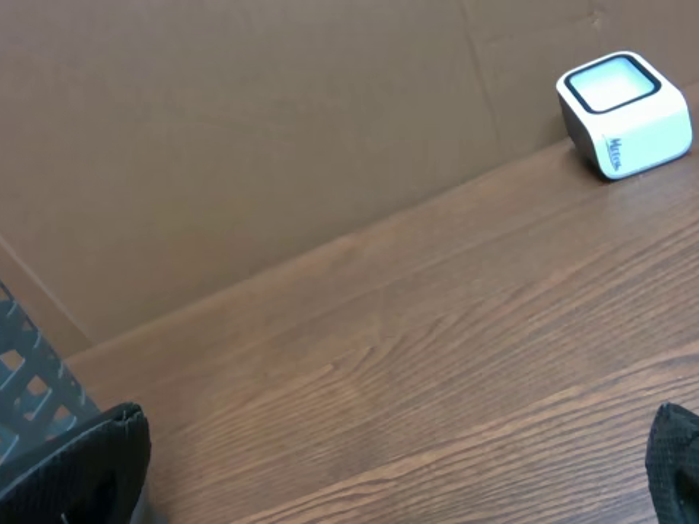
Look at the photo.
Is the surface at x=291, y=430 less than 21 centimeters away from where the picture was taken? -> no
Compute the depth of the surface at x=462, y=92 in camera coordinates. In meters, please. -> 0.571 meters
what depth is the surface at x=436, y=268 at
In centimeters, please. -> 46.9 centimeters
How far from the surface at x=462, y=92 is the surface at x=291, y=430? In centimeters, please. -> 43.4 centimeters
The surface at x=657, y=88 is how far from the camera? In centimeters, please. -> 42.7 centimeters
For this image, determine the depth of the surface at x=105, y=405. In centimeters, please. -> 54.5 centimeters
